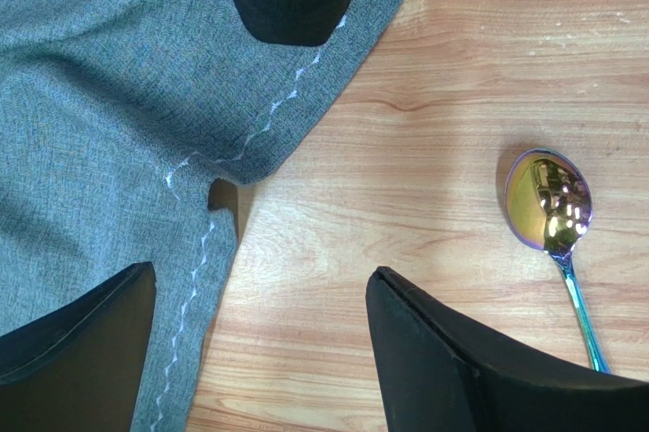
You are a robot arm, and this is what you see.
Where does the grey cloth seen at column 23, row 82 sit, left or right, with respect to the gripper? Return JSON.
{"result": "left"}
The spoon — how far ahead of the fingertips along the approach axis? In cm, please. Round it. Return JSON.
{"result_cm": 6}
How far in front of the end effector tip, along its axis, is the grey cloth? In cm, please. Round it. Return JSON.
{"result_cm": 18}
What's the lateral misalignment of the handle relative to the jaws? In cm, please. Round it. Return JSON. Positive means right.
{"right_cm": 14}
